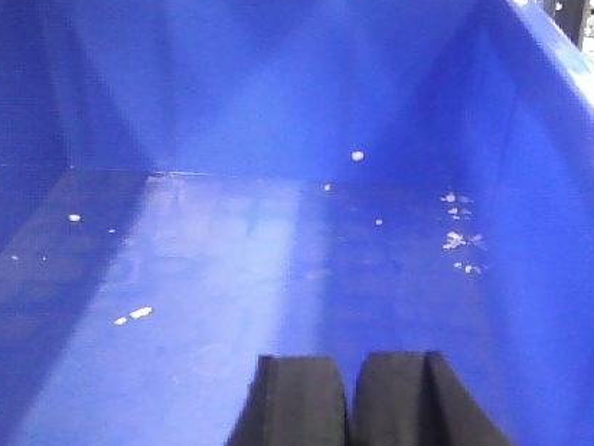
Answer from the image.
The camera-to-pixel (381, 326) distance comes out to 41.9 cm.
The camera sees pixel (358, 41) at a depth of 51.8 cm.
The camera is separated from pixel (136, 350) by 40.1 cm.
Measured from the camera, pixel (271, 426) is 9.1 cm away.
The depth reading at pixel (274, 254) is 48.2 cm.
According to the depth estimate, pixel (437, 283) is 45.8 cm from the camera.
